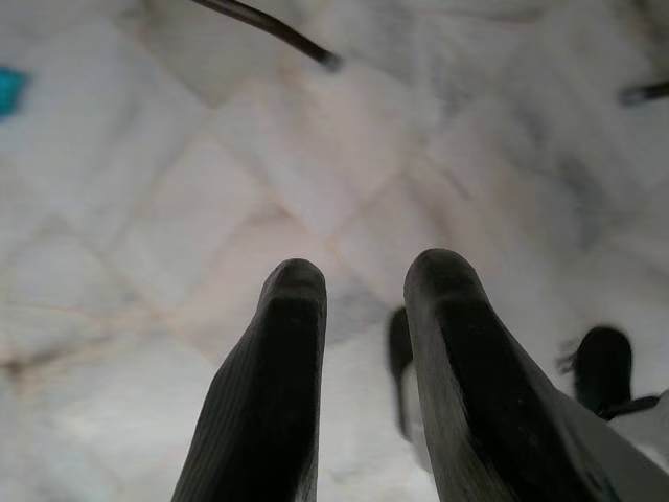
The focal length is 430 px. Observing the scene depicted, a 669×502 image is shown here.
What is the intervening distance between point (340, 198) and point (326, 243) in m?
0.071

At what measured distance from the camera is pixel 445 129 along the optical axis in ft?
2.105

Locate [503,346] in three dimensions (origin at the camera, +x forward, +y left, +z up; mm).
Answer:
(64, -25, -14)

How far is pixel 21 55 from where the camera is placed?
857mm

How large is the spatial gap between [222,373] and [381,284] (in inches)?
22.48

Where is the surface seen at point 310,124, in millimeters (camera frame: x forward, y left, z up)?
(645, 43, 194)

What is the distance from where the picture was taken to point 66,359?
2.145 feet

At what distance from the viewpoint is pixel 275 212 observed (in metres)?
0.643

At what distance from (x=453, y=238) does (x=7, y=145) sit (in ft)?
2.770

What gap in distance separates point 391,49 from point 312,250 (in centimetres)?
33.0

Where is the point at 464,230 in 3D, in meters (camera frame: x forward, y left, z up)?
(0.634, -0.186, 0.033)

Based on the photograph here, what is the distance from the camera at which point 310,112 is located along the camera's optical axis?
2.119ft

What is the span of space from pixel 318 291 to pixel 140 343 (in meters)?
0.648

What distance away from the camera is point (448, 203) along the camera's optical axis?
2.086 ft

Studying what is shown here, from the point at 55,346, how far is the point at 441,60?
742 mm

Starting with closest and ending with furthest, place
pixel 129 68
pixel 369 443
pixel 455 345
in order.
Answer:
pixel 455 345 < pixel 369 443 < pixel 129 68

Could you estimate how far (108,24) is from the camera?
84.1 cm

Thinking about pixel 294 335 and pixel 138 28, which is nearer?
pixel 294 335

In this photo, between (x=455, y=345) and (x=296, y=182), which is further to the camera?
(x=296, y=182)

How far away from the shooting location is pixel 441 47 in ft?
2.135

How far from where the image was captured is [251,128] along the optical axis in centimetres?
65.6

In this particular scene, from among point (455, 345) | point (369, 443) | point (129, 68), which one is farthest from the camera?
point (129, 68)

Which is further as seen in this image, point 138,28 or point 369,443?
point 138,28
